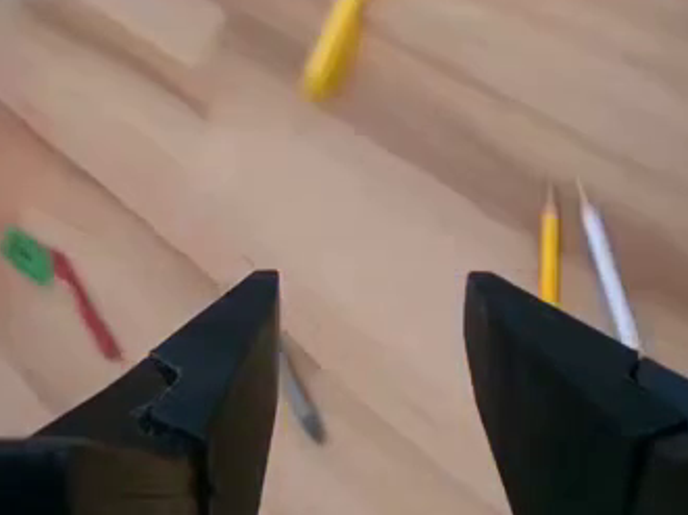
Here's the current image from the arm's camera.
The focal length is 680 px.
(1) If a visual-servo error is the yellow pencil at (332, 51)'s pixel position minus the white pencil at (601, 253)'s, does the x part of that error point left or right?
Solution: left
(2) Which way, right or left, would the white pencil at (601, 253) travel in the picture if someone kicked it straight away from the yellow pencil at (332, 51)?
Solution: right
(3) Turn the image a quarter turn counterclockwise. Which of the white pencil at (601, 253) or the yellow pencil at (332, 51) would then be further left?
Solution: the yellow pencil
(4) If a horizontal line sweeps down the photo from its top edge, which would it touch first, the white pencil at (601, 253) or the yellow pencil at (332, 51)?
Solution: the yellow pencil
